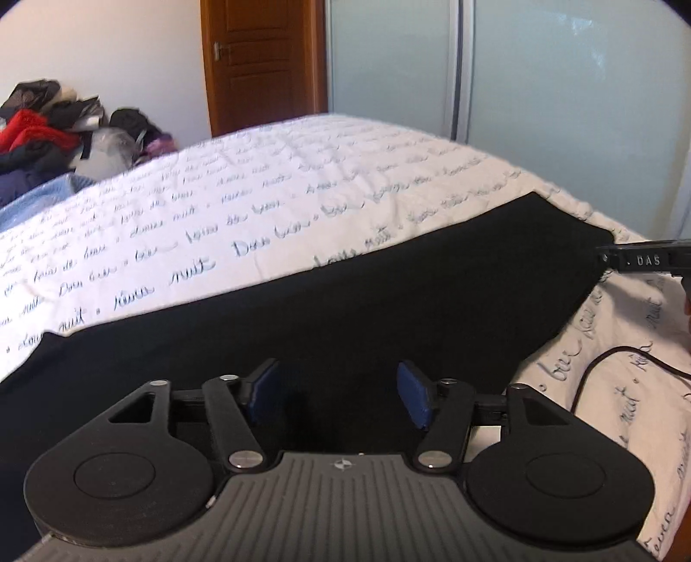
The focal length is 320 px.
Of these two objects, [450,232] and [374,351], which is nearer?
[374,351]

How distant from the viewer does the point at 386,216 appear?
33.7cm

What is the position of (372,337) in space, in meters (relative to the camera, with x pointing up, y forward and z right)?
(-0.027, 0.191, 0.018)

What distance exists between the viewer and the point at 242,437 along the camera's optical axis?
0.068 m

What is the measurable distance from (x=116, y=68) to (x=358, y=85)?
1.843 meters

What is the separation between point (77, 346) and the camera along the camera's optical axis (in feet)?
0.611

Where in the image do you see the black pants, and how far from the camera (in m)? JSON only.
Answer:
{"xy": [346, 294], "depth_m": 0.226}

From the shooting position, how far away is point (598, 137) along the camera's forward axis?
0.537m

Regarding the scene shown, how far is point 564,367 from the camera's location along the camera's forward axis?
18.0 centimetres

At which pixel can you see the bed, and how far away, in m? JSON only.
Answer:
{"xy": [268, 208], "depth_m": 0.362}

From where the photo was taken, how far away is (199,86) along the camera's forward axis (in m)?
1.944

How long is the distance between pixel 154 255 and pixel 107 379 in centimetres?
17.2

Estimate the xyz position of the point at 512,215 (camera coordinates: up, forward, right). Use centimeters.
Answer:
(8.3, 31.4, 18.8)

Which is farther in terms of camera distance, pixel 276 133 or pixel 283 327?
pixel 276 133

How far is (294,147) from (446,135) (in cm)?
64.3

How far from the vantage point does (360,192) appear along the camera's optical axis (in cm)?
38.6

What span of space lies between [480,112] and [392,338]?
92.3 centimetres

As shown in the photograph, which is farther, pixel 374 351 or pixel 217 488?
pixel 374 351

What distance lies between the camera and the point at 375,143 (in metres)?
0.550
